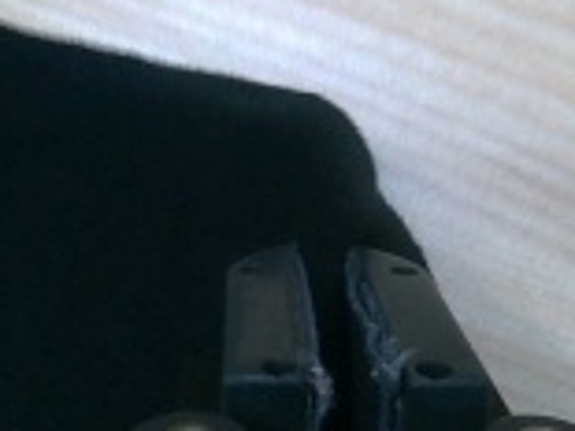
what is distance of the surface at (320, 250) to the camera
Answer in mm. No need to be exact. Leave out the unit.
118
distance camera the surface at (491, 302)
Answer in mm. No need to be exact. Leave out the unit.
134
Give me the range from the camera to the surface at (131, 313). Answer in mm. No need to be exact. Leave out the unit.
126
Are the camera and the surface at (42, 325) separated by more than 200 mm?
nope
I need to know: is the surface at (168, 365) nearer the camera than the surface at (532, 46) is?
yep
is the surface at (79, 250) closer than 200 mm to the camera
yep
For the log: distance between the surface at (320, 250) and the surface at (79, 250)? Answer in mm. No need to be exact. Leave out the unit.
43
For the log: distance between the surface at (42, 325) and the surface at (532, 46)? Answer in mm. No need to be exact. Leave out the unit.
100
